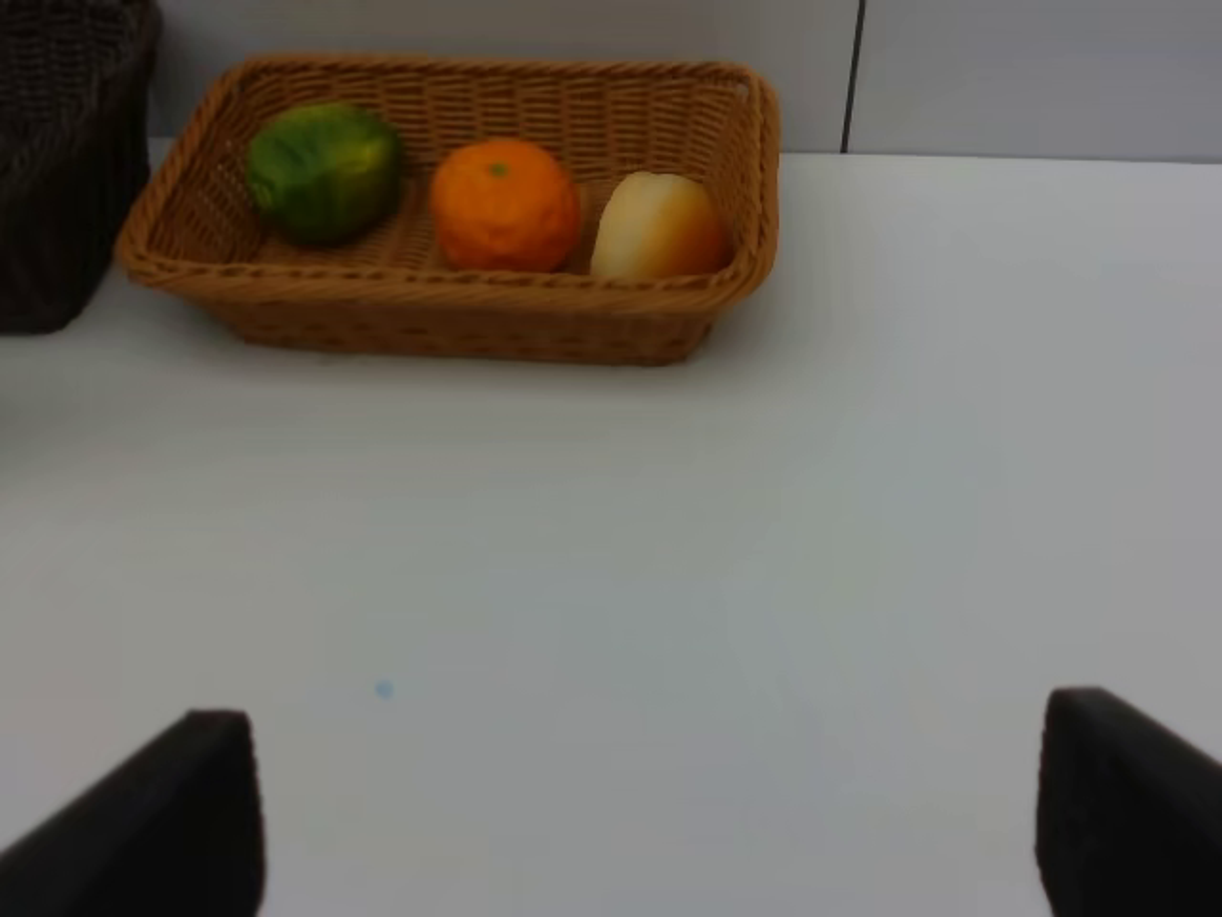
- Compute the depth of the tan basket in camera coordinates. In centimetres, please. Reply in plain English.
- It's roughly 51.7 centimeters from the lens.
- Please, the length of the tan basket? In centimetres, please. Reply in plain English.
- Approximately 29.6 centimeters.
